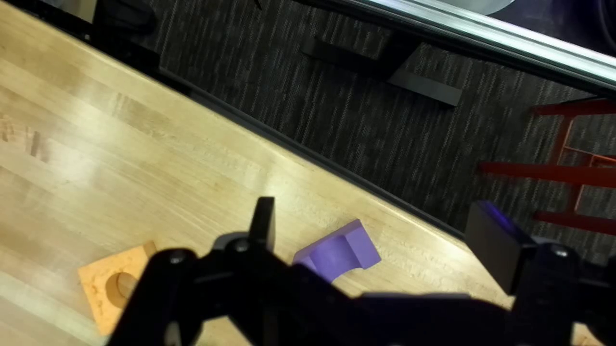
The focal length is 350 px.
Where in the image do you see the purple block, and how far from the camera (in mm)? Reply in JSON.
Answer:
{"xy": [353, 242], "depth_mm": 328}

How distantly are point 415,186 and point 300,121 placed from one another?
50.8 cm

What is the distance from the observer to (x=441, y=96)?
1277mm

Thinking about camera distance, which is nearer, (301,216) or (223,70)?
(301,216)

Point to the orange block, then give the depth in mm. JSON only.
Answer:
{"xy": [98, 283], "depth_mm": 362}

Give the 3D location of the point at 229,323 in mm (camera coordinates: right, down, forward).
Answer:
(-84, 161, 376)

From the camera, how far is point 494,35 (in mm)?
417

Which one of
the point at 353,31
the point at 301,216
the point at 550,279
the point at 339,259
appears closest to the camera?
the point at 550,279

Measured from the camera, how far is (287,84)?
135.2 centimetres

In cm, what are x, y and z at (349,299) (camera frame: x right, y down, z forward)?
(1.0, 3.1, 8.5)

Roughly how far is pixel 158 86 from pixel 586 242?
5.077 ft

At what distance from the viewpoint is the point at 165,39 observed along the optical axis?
135.6cm

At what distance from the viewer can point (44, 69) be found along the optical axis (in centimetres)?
37.6

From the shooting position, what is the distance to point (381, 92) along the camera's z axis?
1336 millimetres

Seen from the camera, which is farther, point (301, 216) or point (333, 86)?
point (333, 86)

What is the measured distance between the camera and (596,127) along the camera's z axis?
4.172 ft

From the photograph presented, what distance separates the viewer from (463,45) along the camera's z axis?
1.462ft

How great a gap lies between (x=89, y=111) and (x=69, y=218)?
118 millimetres

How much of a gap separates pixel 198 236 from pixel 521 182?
131.0cm
